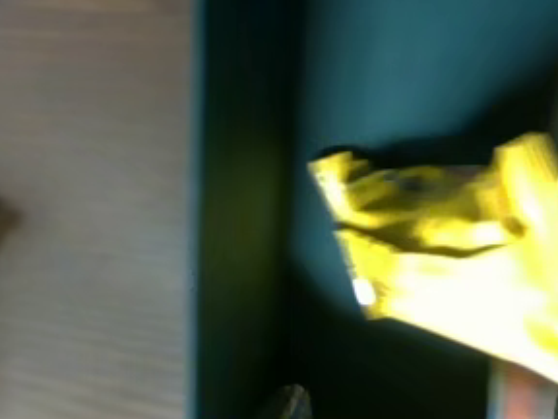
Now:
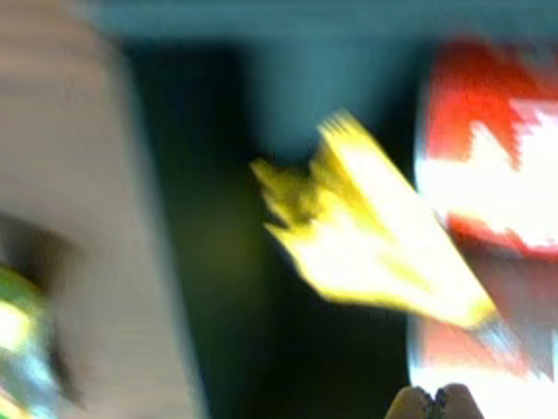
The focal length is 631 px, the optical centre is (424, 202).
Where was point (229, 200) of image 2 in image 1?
[269, 176]
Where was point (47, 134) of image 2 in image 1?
[20, 71]
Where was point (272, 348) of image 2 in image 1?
[270, 373]
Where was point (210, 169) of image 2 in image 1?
[262, 130]
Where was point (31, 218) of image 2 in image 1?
out of view
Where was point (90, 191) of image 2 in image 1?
[60, 150]
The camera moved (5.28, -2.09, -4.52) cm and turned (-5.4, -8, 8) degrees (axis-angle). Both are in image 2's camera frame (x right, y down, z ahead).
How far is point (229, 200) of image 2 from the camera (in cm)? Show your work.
Same point in image 1: (269, 176)
Lens distortion: small
Corrected for the turn = (269, 176) rotated by (5.4, 8, -8) degrees = (353, 133)
Parallax in x = 353 − 229 = 124 px
Pixels from centre = 353 − 424 = -71 px
Depth = (focal length × move right − pixels from centre × move ahead) ÷ parallax = (631 × 5.28 − (-71) × (-4.52)) ÷ 124 = (3331.68 − 320.92) ÷ 124 = 3010.76 ÷ 124 = 24.3 cm
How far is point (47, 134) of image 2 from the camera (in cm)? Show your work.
Same point in image 1: (20, 71)
Lens distortion: small
Corrected for the turn = (20, 71) rotated by (5.4, 8, -8) degrees = (111, 69)
Parallax in y = 69 − 134 = -65 px
Pixels from centre = 69 − 202 = -133 px
Depth = (focal length × move down − pixels from centre × move ahead) ÷ parallax = (631 × (-2.09) − (-133) × (-4.52)) ÷ (-65) = (-1318.79 − 601.16) ÷ (-65) = -1919.95 ÷ (-65) = 29.5 cm
